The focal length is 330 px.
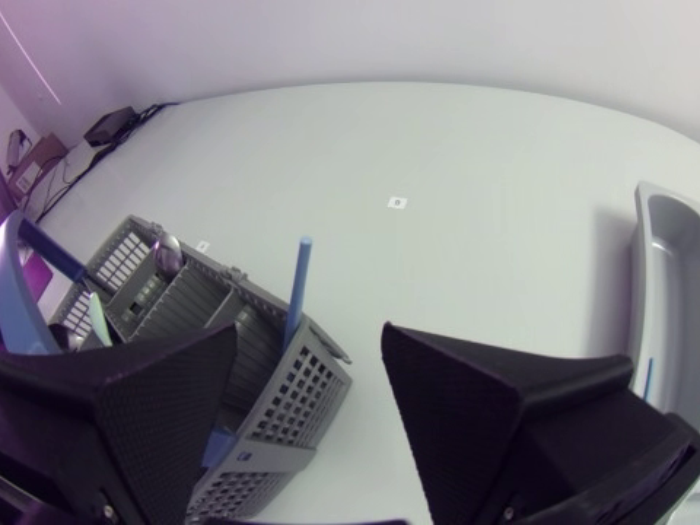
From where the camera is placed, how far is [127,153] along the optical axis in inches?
25.77

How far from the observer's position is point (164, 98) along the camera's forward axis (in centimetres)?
74.8

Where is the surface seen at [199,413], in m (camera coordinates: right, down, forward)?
(-0.041, 0.043, 0.079)

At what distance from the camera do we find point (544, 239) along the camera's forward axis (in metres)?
0.269

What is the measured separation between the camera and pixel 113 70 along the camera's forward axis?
69.8cm

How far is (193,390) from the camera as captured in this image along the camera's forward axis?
0.075 m

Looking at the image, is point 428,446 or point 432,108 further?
point 432,108

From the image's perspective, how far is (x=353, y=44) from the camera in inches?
18.19

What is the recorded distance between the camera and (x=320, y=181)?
0.387 meters

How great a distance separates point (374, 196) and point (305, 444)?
25.1cm

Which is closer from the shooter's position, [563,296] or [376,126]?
[563,296]

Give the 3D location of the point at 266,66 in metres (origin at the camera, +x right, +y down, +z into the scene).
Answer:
(-0.158, -0.389, 0.560)

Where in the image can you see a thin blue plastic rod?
(295, 293)

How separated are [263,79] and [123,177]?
14.59 inches

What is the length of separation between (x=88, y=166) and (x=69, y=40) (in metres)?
0.509

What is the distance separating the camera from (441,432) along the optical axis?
2.93 inches

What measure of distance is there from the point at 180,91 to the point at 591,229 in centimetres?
90.7

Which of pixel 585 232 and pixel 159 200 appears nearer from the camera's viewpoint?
pixel 585 232
